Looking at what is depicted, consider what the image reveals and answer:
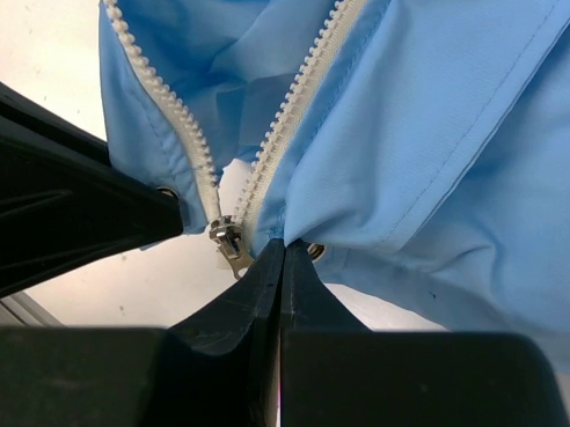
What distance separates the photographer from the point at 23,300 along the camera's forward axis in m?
0.42

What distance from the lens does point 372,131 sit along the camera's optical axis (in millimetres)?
145

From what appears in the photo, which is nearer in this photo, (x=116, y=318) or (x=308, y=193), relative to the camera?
(x=308, y=193)

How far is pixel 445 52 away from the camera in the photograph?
0.466 ft

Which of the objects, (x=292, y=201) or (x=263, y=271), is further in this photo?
(x=292, y=201)

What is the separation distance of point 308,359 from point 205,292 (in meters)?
0.29

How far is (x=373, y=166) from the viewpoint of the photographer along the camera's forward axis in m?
0.15

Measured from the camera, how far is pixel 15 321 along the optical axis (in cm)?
42.3

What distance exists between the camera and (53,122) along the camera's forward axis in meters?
0.15

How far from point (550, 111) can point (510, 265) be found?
0.195 ft

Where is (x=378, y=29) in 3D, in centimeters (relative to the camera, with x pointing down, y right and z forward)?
(-5.8, 2.9, 13.8)

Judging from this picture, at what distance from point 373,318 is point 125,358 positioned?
229 mm

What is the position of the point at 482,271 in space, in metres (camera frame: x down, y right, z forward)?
(0.023, 0.077, 0.176)

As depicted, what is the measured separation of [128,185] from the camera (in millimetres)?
150

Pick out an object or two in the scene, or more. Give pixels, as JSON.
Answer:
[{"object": "zipper", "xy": [312, 63]}]

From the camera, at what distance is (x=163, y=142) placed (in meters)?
0.14

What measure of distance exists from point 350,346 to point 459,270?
0.16m
